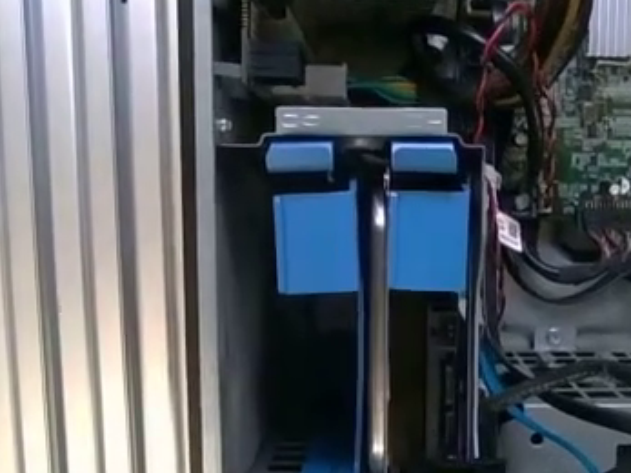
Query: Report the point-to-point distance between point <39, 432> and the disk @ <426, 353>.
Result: I get 0.241 m.
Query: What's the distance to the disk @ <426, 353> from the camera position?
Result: The disk @ <426, 353> sits about 0.193 m away.
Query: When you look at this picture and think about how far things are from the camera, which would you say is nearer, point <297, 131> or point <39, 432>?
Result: point <297, 131>
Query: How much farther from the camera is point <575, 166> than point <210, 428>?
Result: About 0.130 m.
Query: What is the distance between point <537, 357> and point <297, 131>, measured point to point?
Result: I get 0.188 m.
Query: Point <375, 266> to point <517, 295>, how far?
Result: Roughly 0.156 m in a straight line.
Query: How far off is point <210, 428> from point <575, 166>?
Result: About 0.209 m apart.
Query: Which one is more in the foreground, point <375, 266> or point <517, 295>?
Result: Point <375, 266>, by the look of it.
